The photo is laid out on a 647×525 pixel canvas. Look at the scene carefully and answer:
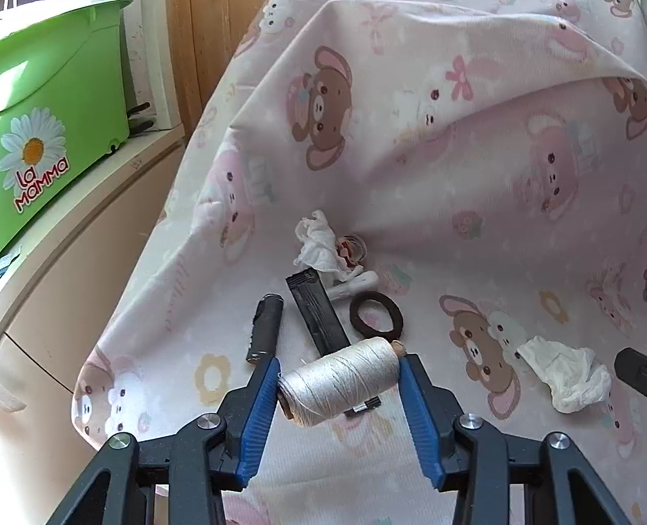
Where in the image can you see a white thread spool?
(339, 382)

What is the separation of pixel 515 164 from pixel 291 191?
0.549ft

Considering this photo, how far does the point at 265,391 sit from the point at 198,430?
0.097 ft

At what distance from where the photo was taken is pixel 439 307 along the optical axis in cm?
21.2

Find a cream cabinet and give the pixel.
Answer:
(60, 273)

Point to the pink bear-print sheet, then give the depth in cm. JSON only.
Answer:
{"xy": [491, 248], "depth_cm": 22.5}

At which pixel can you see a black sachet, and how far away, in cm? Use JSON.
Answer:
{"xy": [319, 316], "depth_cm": 19.1}

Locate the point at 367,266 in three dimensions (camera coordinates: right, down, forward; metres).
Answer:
(0.034, 0.003, 0.241)

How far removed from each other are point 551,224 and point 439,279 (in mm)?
107

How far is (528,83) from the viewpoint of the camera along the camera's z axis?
0.137 meters

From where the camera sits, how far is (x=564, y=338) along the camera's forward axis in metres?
0.185

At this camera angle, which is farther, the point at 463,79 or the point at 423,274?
the point at 423,274

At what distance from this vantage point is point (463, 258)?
0.233 m

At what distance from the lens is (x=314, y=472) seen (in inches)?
5.26

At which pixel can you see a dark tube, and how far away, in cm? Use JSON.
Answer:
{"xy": [266, 329], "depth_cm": 18.8}

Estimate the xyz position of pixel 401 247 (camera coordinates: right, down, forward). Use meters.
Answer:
(0.061, -0.012, 0.242)

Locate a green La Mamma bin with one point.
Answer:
(30, 136)

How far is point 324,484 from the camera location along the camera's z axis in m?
0.129

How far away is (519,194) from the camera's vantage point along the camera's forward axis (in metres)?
0.186

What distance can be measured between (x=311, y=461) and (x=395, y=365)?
0.076m

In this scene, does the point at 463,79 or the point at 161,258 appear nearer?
the point at 463,79

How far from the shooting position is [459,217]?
211 millimetres

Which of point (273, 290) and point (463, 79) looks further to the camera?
point (273, 290)
